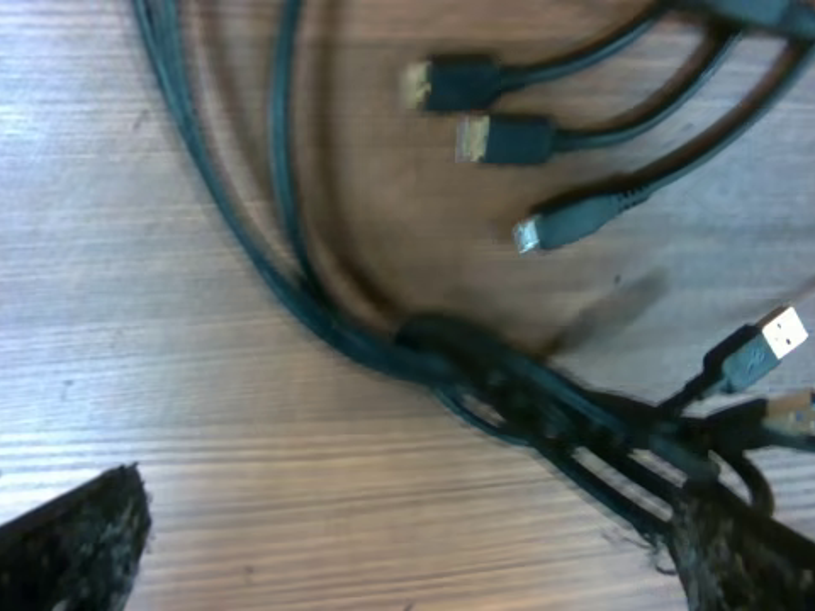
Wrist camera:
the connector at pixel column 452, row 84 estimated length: 2.9 cm.
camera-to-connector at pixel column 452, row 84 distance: 15.1 cm.
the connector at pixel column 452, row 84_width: 1.4 cm.
